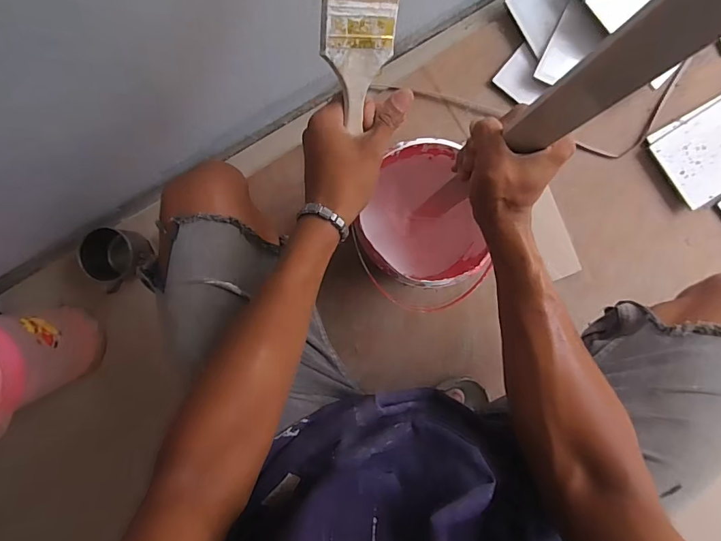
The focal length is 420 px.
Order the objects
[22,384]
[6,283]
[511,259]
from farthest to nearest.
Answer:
[6,283]
[22,384]
[511,259]

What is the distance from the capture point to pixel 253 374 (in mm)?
341

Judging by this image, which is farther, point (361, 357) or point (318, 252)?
point (361, 357)

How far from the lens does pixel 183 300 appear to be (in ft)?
1.336

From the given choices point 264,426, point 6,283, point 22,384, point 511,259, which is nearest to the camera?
point 264,426

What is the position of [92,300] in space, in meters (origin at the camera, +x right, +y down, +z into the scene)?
(-0.534, 0.059, 0.788)

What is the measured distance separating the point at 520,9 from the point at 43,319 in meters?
0.878

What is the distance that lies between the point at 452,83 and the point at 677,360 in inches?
20.04

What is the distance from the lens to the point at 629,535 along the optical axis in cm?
32.9

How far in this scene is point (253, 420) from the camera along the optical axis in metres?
0.336

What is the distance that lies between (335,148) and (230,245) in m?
0.150

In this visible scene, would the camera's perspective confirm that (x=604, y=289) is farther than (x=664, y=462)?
Yes

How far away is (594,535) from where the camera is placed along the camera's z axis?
1.118 feet

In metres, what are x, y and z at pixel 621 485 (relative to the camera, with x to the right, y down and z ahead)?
(0.197, 0.164, 0.339)

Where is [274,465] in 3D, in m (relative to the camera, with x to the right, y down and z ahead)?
(-0.084, 0.187, 0.396)

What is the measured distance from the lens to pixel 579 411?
36.3 centimetres

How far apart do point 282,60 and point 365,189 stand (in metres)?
0.363

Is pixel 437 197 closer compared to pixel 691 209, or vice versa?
pixel 437 197

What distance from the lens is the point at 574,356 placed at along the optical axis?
37.8 centimetres

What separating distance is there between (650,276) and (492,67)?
42.5 centimetres

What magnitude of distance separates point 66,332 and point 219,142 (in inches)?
15.50

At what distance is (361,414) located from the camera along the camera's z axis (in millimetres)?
407

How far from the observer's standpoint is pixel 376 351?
0.728 meters
